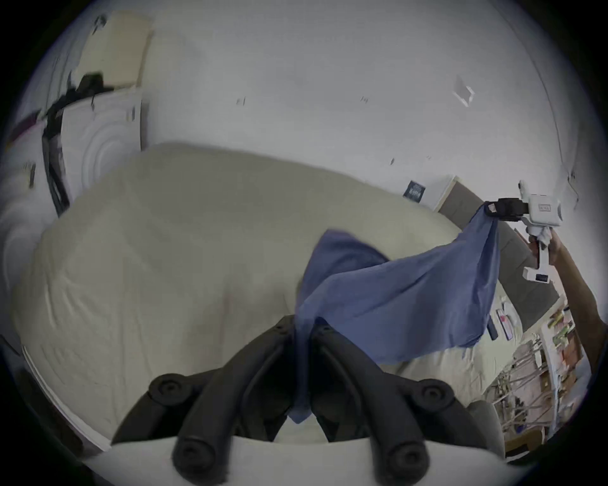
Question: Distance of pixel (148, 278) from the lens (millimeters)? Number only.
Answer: 235

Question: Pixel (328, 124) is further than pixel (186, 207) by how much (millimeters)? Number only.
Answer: 465

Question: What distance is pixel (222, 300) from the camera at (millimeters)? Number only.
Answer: 263

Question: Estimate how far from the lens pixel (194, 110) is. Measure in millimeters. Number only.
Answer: 703

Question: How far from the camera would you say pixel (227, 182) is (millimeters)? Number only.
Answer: 539

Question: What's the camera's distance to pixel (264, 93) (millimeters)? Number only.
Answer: 708

